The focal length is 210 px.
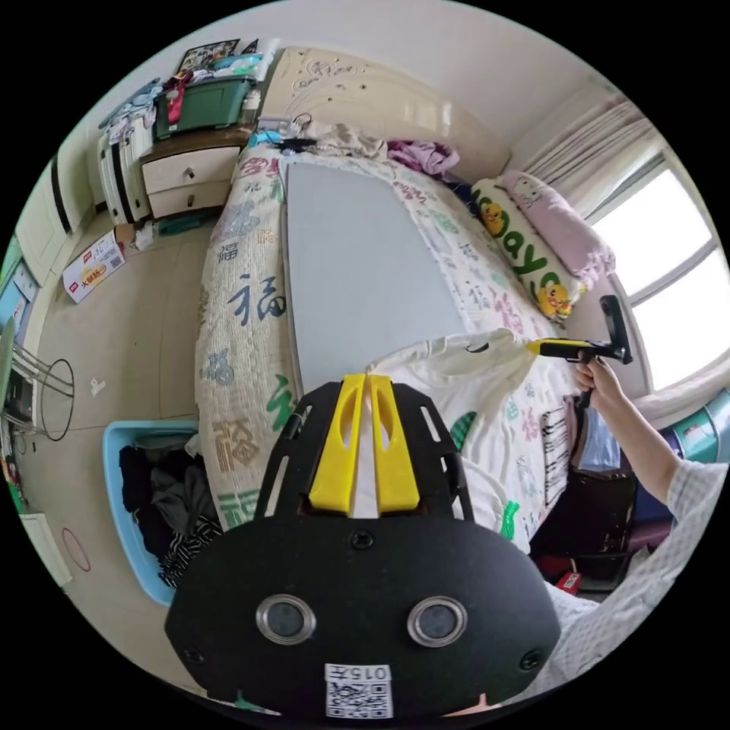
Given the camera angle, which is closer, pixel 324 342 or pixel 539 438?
pixel 324 342

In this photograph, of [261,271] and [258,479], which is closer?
[258,479]

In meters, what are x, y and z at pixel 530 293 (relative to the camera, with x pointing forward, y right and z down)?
(0.976, 0.951, -0.461)

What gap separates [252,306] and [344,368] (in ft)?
0.713

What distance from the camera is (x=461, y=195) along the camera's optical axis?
109.4 centimetres

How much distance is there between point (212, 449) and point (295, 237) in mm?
475

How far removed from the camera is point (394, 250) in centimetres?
55.2

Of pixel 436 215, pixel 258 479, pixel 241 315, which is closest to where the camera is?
pixel 258 479

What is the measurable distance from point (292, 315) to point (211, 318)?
0.532ft

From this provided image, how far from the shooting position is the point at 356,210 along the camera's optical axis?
21.93 inches

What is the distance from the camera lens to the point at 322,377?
35.2 centimetres

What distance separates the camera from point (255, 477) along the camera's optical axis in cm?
28.0

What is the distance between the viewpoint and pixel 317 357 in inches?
14.22

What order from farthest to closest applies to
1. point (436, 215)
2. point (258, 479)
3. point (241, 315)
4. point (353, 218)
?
1. point (436, 215)
2. point (353, 218)
3. point (241, 315)
4. point (258, 479)

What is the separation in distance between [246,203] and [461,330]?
0.717 m

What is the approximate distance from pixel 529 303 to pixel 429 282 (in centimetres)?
82.7

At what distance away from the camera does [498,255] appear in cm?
96.2

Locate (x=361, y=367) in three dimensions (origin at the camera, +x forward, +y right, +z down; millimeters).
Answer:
(385, -10, -10)

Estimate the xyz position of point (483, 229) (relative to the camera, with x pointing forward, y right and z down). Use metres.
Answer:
(1.024, 0.718, -0.888)

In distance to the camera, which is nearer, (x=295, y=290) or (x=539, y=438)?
(x=295, y=290)

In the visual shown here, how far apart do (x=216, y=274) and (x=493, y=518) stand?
0.833 metres

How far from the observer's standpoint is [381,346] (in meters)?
0.418

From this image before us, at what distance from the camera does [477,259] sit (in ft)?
2.624
